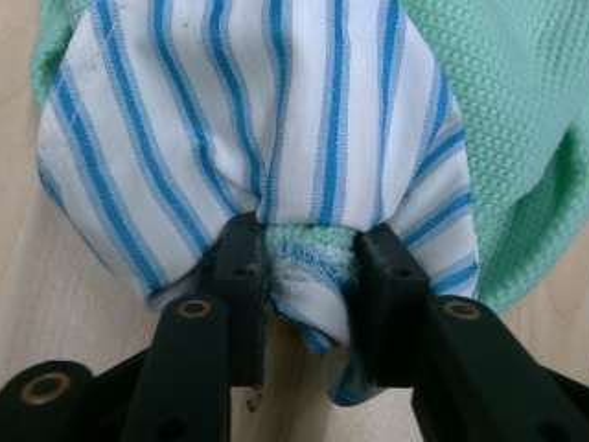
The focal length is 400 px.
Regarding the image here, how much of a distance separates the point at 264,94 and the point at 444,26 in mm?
40

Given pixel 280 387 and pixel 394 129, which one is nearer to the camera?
pixel 394 129

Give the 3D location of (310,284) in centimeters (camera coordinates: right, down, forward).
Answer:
(0.3, 1.3, 8.3)

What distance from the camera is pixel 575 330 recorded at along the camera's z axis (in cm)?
12.5

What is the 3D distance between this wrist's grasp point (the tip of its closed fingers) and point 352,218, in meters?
0.034

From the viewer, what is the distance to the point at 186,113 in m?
0.083

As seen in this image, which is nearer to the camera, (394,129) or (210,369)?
(210,369)

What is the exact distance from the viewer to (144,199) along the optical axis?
0.084 meters

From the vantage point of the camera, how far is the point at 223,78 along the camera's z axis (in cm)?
8.0

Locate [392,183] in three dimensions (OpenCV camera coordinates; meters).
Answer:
(0.020, -0.008, 0.084)

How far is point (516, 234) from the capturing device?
0.117 meters

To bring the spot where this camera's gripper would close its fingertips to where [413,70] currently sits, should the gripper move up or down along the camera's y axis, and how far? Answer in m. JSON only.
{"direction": "up", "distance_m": 0.037}

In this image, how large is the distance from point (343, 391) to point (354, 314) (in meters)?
0.017

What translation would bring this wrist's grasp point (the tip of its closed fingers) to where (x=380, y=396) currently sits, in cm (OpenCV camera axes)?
(2.2, 4.2, 0.1)

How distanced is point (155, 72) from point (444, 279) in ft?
0.244

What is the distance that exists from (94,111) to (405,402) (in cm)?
11.0

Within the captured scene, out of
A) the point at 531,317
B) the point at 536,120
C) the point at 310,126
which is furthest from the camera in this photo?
the point at 531,317

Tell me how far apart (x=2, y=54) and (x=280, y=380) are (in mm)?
125

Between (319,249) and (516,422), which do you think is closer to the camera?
(516,422)

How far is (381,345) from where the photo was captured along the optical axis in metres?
0.078

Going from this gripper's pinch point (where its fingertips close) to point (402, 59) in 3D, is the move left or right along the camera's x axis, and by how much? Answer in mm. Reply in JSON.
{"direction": "right", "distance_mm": 19}

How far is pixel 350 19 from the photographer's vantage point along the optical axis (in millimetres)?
77

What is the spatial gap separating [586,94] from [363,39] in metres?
0.073

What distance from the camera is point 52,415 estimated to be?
50 millimetres

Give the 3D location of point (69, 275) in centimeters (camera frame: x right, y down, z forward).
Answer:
(-6.3, 1.5, 10.7)

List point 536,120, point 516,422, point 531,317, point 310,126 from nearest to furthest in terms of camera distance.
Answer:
point 516,422 → point 310,126 → point 536,120 → point 531,317

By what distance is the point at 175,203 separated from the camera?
0.280ft
